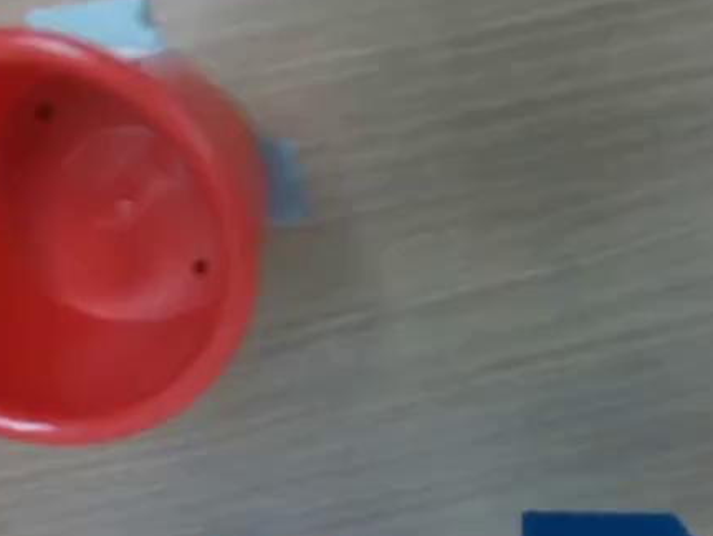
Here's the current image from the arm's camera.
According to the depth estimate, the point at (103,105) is 0.29 metres from the camera.
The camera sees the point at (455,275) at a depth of 0.30 metres.
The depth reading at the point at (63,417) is 0.24 metres.
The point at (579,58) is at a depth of 0.28 metres.
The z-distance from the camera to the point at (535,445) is 0.31 metres.
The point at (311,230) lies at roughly 0.30 metres from the camera.
